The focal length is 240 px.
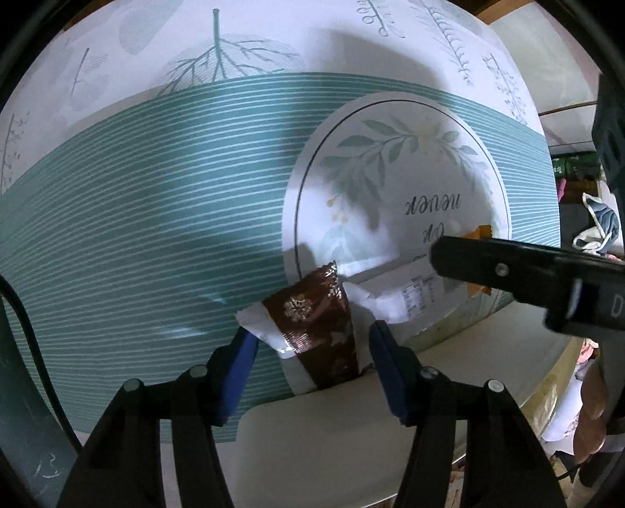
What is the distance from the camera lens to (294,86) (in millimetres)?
107

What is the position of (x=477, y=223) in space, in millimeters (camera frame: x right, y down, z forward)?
(126, -32, 147)

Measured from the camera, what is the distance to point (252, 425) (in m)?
0.108

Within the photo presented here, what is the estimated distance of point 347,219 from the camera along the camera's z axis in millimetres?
124

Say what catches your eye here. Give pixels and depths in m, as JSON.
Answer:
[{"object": "counter", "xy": [149, 219], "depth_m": 0.101}, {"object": "brown snack packet", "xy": [316, 328], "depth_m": 0.107}]

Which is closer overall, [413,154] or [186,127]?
[186,127]

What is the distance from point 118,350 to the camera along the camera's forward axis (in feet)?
0.340

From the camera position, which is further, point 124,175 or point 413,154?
point 413,154

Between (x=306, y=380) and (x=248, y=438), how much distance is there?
0.159ft

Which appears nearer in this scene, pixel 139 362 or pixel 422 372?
pixel 422 372

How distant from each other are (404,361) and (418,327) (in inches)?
1.82

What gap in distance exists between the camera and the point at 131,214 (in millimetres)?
98

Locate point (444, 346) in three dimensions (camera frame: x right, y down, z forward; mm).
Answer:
(93, 57, 142)

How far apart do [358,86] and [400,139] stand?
42mm

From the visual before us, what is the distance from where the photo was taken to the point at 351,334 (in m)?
0.117

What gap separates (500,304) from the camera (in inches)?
6.63

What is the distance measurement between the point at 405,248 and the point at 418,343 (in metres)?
0.068

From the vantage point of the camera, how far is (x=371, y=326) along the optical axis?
117 millimetres
